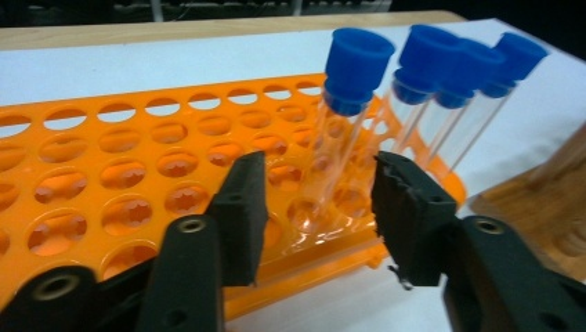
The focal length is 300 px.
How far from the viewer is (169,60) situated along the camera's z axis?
0.289 m

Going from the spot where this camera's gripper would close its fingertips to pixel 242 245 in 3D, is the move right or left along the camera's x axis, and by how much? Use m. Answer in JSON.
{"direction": "left", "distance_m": 0.022}

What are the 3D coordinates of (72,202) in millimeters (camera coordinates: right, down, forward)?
(-87, 14, 117)

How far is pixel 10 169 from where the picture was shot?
0.124 meters

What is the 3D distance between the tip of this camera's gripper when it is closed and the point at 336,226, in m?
0.023

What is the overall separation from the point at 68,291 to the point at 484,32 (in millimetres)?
601

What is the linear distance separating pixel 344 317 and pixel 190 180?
100 mm

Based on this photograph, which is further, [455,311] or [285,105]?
[285,105]

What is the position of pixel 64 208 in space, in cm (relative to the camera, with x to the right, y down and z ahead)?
(-8.8, 1.6, 11.5)

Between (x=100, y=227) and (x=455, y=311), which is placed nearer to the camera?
(x=455, y=311)

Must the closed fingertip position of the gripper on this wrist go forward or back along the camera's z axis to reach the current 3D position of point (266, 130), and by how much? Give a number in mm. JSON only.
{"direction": "forward", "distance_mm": 49}

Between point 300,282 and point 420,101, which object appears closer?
point 420,101

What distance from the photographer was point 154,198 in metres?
0.124

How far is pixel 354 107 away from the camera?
0.270 feet

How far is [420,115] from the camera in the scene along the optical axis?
98 mm

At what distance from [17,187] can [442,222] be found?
0.153 m

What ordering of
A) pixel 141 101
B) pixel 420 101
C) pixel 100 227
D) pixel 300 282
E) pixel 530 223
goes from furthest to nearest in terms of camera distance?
pixel 530 223 > pixel 141 101 > pixel 300 282 > pixel 100 227 > pixel 420 101

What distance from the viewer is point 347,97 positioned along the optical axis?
0.080 m

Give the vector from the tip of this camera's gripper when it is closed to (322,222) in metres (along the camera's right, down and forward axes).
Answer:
(0.003, 0.016, 0.012)

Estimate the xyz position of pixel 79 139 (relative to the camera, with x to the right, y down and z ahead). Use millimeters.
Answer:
(-101, -13, 141)

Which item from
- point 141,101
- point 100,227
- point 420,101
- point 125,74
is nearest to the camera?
point 420,101

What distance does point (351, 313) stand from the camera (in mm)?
149

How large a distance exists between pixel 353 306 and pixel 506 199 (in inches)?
5.16

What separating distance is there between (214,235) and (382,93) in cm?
27.0

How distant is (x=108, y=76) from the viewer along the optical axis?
25.7 centimetres

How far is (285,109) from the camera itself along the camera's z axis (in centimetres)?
18.2

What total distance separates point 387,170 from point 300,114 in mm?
101
